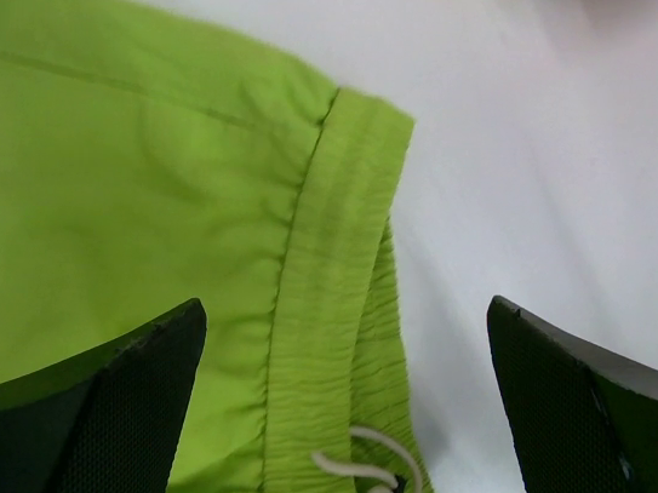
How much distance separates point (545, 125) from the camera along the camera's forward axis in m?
0.34

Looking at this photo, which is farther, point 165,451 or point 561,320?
point 561,320

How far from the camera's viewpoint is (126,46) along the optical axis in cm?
22.1

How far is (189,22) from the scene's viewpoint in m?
0.23

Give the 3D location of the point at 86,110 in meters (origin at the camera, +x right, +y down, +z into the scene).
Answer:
(-0.111, -0.062, 0.220)

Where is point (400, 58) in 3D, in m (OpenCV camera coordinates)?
(0.046, -0.121, 0.300)

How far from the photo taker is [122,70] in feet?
0.72

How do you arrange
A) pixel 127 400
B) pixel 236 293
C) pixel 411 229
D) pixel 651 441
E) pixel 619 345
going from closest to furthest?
pixel 651 441, pixel 127 400, pixel 236 293, pixel 411 229, pixel 619 345

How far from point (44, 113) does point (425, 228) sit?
219 mm

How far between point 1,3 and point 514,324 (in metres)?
0.25

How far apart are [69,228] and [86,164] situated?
3.0 cm

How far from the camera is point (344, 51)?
287 millimetres

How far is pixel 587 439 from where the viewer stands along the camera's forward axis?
8.4 centimetres

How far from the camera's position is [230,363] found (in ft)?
0.76

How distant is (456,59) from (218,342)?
0.782 ft

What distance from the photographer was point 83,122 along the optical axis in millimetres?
219

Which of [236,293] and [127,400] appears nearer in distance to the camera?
[127,400]

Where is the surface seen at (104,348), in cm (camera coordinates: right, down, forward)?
(-4.8, 2.2, 10.3)

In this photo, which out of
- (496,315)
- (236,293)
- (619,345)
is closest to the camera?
(496,315)

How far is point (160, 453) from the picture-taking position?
0.11 metres

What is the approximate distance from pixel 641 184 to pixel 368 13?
0.27 m

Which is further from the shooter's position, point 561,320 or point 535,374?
point 561,320

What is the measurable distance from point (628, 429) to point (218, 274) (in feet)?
0.63
